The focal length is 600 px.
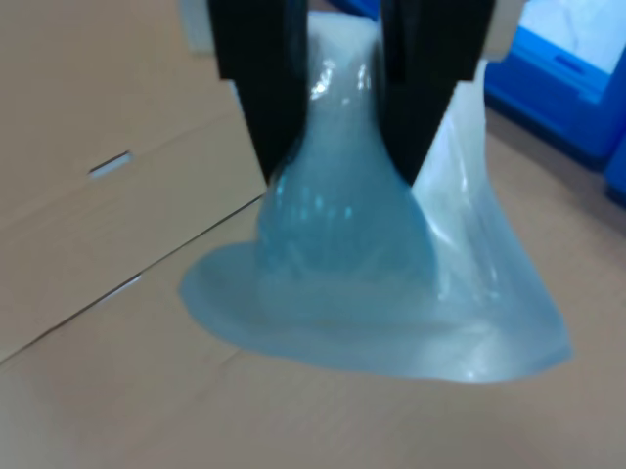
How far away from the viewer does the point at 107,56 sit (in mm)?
456

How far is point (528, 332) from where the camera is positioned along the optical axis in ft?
1.05

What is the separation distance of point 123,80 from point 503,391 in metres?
0.33

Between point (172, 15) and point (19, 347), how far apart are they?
29.9 centimetres

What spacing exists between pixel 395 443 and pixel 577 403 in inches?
3.66

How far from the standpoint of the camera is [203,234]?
0.35 metres

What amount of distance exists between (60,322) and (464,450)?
0.693ft

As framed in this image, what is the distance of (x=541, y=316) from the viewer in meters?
0.33

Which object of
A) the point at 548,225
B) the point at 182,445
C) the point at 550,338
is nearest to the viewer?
the point at 182,445

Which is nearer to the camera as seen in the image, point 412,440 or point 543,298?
point 412,440

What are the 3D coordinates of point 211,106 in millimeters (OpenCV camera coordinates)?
(-73, -89, 425)

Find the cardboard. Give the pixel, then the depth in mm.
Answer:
(89, 254), 344 mm

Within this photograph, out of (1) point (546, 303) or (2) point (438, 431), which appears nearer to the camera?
(2) point (438, 431)

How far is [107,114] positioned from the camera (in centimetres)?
41.6

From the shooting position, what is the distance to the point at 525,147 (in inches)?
16.14

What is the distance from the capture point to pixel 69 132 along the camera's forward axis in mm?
404

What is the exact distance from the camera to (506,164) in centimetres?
39.8

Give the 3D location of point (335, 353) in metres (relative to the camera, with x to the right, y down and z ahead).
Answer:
(0.010, 0.062, 0.310)

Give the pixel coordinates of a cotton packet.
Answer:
(362, 283)
